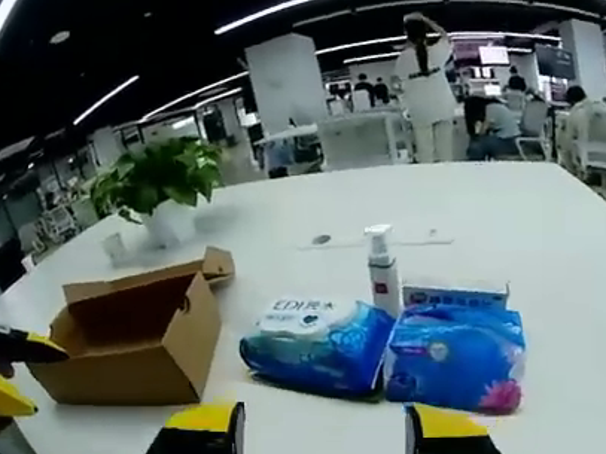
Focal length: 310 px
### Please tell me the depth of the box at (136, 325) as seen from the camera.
~17.2 inches

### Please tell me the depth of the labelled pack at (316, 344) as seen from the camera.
~10.8 inches

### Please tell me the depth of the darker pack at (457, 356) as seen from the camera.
~8.8 inches

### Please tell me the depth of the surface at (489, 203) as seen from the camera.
~24.5 inches

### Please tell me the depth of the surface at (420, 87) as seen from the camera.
~94.1 inches

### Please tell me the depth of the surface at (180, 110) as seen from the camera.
~210.0 inches

